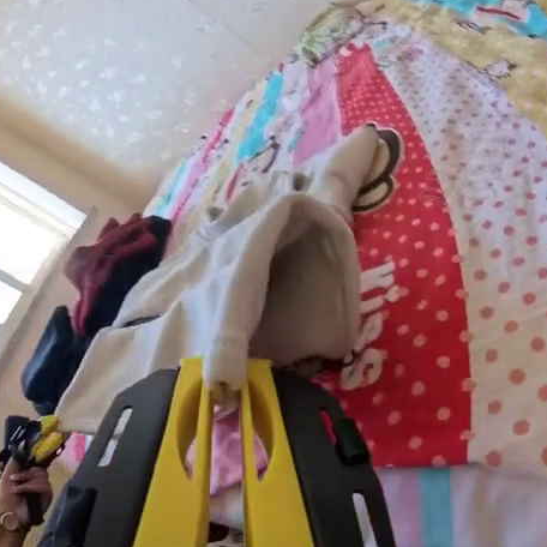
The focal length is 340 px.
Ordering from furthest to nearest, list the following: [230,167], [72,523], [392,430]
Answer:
[230,167], [392,430], [72,523]

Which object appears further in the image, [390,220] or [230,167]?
[230,167]

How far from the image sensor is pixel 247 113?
115.5cm

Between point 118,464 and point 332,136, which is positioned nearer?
point 118,464

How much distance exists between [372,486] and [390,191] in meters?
0.305

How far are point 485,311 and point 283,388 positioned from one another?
147 millimetres

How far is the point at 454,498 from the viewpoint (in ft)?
0.432

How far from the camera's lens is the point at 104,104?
1.558 meters

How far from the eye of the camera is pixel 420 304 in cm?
21.2

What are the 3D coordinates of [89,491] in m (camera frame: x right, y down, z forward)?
(-0.041, 0.047, 0.057)

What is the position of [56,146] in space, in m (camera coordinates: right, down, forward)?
(-1.250, -0.852, 1.761)

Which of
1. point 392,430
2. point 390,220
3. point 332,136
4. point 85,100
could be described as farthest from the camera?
point 85,100

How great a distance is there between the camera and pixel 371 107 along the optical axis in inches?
18.93

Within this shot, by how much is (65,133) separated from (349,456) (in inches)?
86.94

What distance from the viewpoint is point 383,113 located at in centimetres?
44.1

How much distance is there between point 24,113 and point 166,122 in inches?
35.63

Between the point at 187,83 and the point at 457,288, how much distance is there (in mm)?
1612

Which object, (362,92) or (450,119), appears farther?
(362,92)

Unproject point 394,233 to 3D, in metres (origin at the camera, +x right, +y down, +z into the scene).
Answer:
(0.100, -0.037, 0.280)

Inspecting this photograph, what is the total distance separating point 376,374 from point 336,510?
5.89 inches

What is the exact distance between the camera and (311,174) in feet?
1.289

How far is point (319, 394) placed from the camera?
97 mm

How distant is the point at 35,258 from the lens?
1.693 metres
